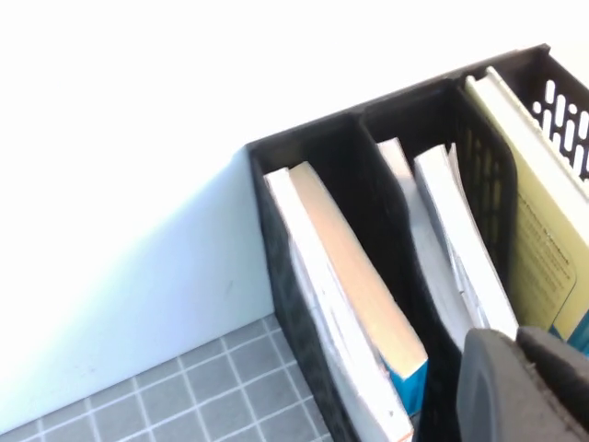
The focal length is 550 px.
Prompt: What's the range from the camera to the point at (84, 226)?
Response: 410 millimeters

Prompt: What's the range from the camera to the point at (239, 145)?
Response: 414 millimeters

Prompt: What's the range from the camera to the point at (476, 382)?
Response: 100 millimeters

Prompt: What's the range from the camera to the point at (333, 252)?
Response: 367 millimeters

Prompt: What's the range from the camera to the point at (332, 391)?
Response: 451 millimeters

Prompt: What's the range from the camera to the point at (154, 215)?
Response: 433 millimeters

